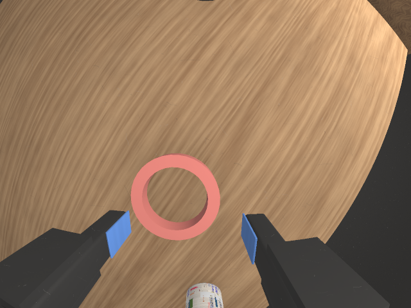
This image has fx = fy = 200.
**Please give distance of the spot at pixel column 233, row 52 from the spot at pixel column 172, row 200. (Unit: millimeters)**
~203 mm.

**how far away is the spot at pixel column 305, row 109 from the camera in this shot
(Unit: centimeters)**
~24.3 cm.

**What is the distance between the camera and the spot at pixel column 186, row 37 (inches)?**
~9.0 in.

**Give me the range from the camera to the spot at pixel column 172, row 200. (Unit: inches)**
~9.6 in.

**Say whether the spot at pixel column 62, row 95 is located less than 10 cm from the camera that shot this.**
No.

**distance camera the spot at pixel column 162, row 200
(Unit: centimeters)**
~24.4 cm.

